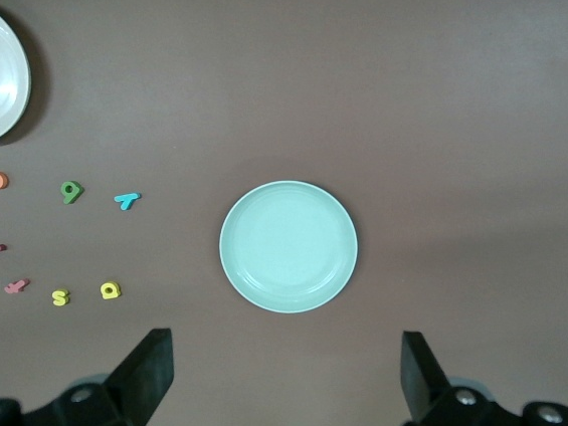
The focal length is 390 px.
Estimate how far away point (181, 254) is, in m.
0.59
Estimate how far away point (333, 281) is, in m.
0.58
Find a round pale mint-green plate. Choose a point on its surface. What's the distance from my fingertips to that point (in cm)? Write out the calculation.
Where the fingertips would meet: pixel (290, 340), depth ~ 16.4 cm
Round pale mint-green plate: pixel (288, 237), depth ~ 57.9 cm
Ahead = object depth - fingertip depth = 57.9 - 16.4 = 41.5 cm
Right of the fingertips ~ -3.1 cm
Down from the fingertips ~ -0.2 cm
Distance = sqrt(ahead**2 + right**2 + down**2) = sqrt(41.5**2 + (-3.1)**2 + (-0.2)**2) = 41.6 cm
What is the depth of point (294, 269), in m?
0.59
